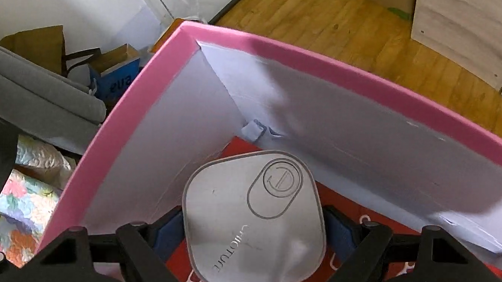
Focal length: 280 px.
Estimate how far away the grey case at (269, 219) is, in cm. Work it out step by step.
True size ~ 6.2 cm
Edges: (185, 232), (322, 211)
Apparent size = sqrt((322 - 185)**2 + (232 - 211)**2) = 139 px
Distance from the camera = focal length * true size / apparent size = 280 * 6.2 / 139 = 12.5 cm
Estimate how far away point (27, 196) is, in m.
0.635
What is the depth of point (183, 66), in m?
0.114
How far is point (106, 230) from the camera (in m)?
0.114
